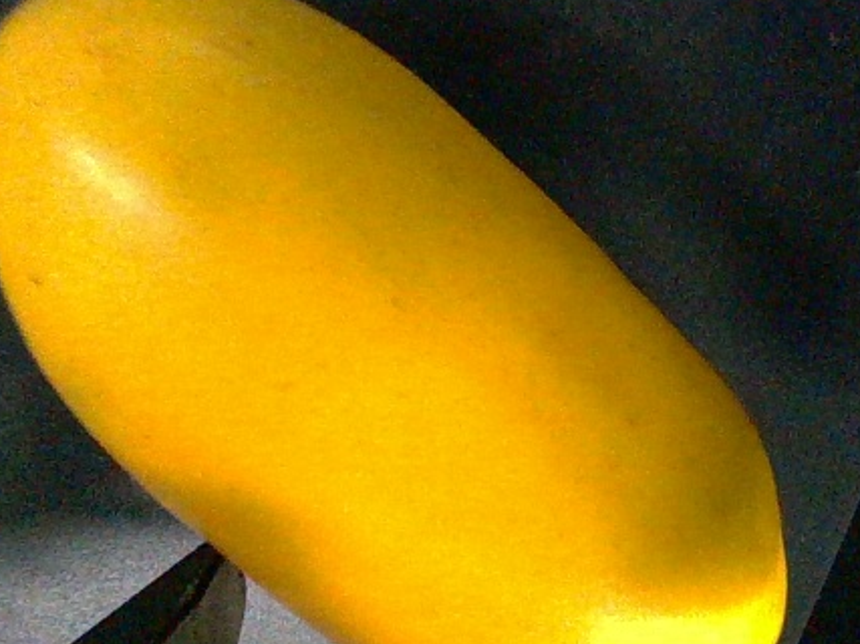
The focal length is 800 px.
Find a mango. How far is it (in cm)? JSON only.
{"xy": [365, 349], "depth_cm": 7.1}
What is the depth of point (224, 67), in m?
0.070
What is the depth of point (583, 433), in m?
0.077
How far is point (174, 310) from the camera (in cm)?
7.0
